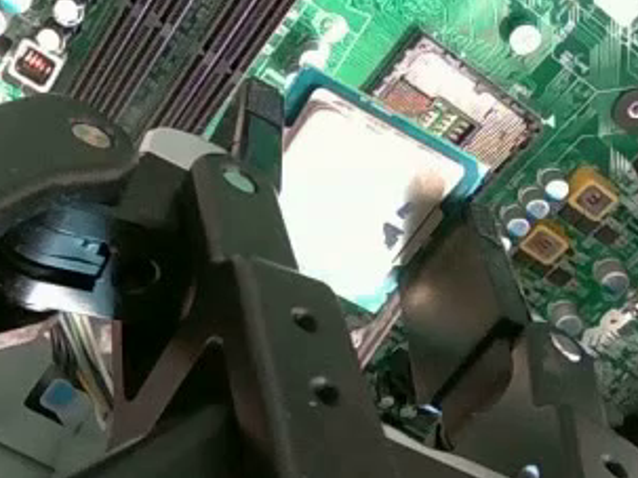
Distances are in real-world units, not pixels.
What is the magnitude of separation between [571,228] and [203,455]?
0.183 meters

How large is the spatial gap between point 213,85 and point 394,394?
0.113m

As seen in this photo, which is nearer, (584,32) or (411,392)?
(584,32)

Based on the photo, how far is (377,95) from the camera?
0.708 feet

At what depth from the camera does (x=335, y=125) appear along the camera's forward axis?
0.143 meters

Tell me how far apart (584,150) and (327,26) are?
0.251ft

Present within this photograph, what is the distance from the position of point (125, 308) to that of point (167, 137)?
0.100 ft

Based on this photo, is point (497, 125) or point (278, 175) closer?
point (278, 175)

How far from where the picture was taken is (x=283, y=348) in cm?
8.3

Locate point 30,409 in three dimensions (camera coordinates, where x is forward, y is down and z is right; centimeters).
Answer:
(29.7, 6.2, -10.4)

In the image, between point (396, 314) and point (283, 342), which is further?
point (396, 314)

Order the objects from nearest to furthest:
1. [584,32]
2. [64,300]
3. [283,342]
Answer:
[283,342] < [64,300] < [584,32]

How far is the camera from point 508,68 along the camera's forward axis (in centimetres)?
21.4

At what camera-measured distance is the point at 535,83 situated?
21.5 centimetres

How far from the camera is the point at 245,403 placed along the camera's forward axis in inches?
3.15

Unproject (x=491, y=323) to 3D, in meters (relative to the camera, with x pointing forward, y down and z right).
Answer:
(0.129, 0.013, 0.027)

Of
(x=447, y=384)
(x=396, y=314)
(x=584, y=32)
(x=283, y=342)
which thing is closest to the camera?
(x=283, y=342)

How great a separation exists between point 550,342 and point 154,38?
12.9 centimetres

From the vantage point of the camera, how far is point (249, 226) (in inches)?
4.13

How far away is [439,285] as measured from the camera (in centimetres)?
14.8

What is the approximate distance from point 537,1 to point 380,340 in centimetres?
10.1

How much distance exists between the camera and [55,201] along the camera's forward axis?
0.096 metres

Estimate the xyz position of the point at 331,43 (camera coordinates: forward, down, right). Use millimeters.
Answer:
(212, -49, 3)
